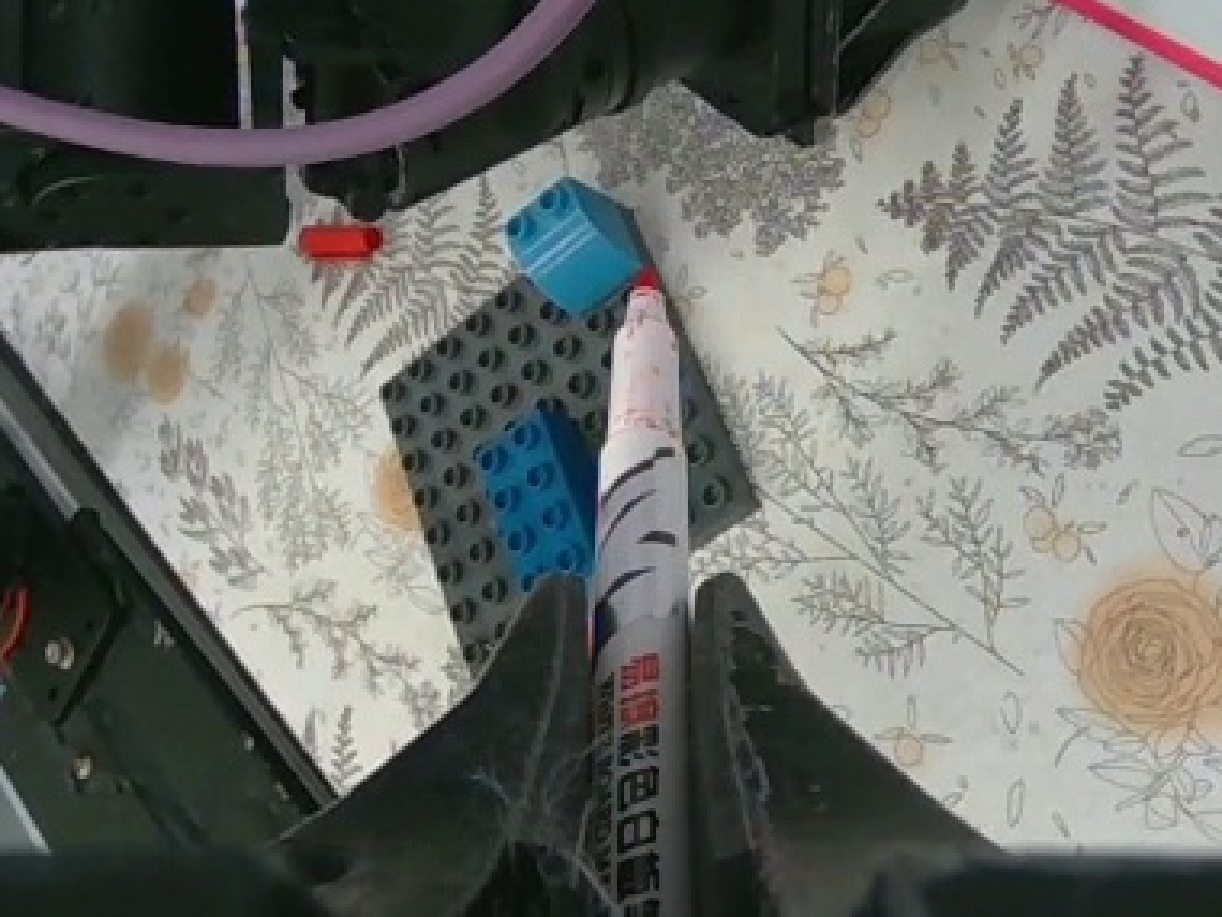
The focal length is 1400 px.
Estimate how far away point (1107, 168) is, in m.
0.409
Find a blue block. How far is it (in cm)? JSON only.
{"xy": [567, 233], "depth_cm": 47.5}
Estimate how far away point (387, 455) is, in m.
0.559
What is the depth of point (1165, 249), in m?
0.394
